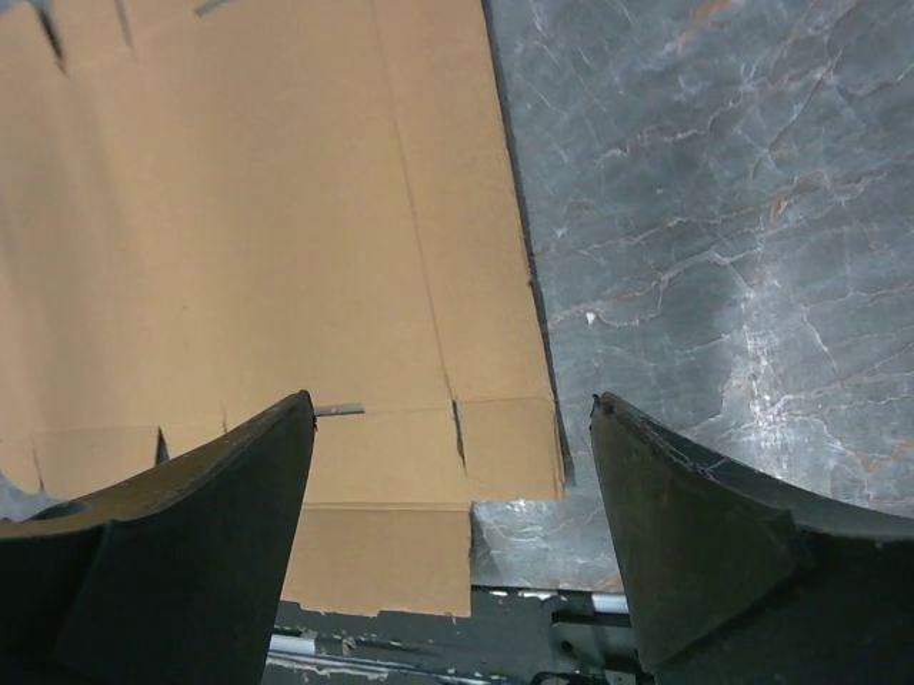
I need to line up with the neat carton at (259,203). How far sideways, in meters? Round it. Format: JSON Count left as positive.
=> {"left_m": 0.12}
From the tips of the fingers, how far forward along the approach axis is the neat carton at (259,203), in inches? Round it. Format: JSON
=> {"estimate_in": 8}
